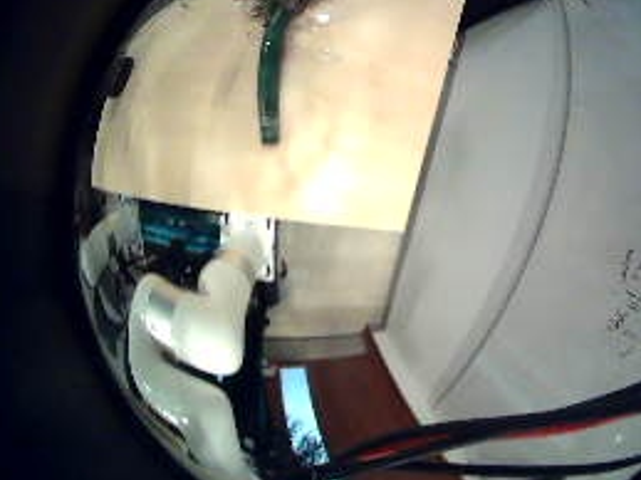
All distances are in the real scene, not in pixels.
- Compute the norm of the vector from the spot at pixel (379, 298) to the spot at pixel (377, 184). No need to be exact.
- 126 cm
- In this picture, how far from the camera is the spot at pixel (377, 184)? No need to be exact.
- 40 cm
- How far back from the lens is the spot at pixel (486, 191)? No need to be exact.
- 53 cm
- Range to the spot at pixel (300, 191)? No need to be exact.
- 40 cm
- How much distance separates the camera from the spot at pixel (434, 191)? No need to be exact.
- 90 cm
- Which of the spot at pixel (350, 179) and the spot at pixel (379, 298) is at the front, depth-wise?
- the spot at pixel (350, 179)
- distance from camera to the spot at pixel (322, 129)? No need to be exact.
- 35 cm
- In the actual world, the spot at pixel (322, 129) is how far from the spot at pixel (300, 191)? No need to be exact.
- 13 cm
